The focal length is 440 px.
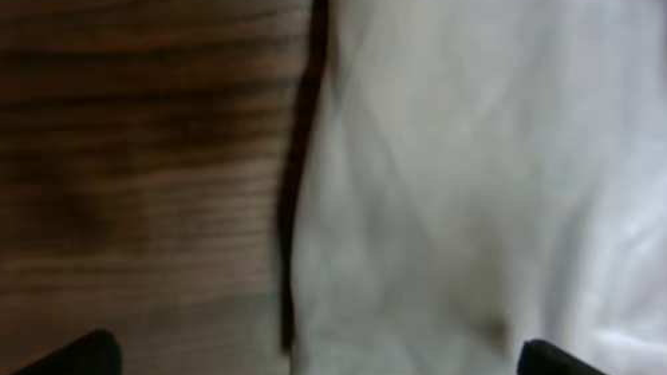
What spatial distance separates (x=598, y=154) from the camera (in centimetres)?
12.8

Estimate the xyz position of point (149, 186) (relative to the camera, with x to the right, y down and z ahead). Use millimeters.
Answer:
(-46, 0, 108)

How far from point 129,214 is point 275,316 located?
51mm

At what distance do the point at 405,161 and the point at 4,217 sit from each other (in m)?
0.102

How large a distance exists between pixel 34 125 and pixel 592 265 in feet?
0.541

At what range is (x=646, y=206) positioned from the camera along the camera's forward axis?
138 mm

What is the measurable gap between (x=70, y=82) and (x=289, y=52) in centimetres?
5.0

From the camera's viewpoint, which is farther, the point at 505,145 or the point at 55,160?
the point at 505,145

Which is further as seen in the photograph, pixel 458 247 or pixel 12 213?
pixel 458 247

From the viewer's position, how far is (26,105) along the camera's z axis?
0.097m

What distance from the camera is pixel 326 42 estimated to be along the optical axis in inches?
4.11

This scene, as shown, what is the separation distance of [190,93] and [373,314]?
0.083m

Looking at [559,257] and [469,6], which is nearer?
[469,6]

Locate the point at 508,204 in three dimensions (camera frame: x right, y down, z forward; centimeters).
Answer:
(5.1, 0.5, 12.9)

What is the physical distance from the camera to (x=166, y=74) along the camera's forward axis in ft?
0.328

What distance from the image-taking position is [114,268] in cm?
11.4

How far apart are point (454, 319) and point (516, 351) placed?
2.8 centimetres

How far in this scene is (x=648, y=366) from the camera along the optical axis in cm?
16.0

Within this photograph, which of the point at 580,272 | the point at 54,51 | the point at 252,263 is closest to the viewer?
the point at 54,51

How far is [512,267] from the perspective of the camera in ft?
0.449

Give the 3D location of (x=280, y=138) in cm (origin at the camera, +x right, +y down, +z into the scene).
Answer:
(-1.3, -1.2, 11.0)

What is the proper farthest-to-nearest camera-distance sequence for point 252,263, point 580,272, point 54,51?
point 580,272
point 252,263
point 54,51

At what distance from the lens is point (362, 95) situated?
4.34 inches
